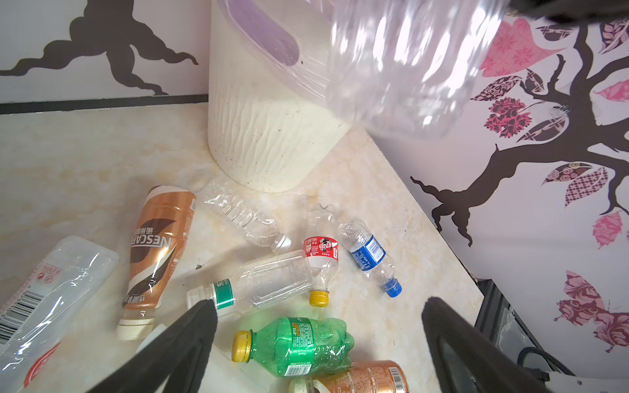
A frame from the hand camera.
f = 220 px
If the robot pushed the blue-capped bottle @ <372, 258> sideways toward the brown bottle @ <162, 228>, would it push to the left or right, as seen by the camera?
Left
If the brown bottle @ <162, 228> and the blue-capped bottle @ <372, 258> swapped places, which way would the brown bottle @ <162, 228> have to move across the image, right or left?
Right
